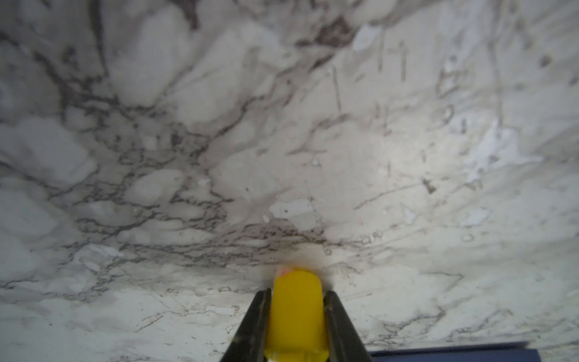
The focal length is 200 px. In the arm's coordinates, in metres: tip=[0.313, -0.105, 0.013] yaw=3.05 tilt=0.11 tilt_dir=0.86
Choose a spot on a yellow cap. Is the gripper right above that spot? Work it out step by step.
Yellow cap: pixel (295, 313)
Where the gripper would land: (292, 292)
Offset right in the picture: about 0.002 m
Offset up in the picture: about 0.017 m, ignoring height (the point only appears below the landing spot because of the viewpoint)
Picture right, in the arm's axes = (cos(yaw), sin(yaw)) = (cos(3.05), sin(3.05)) = (-0.996, 0.091)
Picture up, in the arm's axes = (-sin(yaw), cos(yaw)) = (-0.091, -0.996)
Move = offset right * picture right + offset up * picture up = 0.002 * (-0.996, 0.091) + 0.017 * (-0.091, -0.996) = (-0.004, -0.017) m
New position = tip + move = (0.313, -0.105) + (-0.004, -0.017) = (0.309, -0.122) m
Length of the move = sqrt((-0.004)^2 + (-0.017)^2) = 0.017 m
Lined up (within 0.02 m)? 0.017 < 0.02, so yes
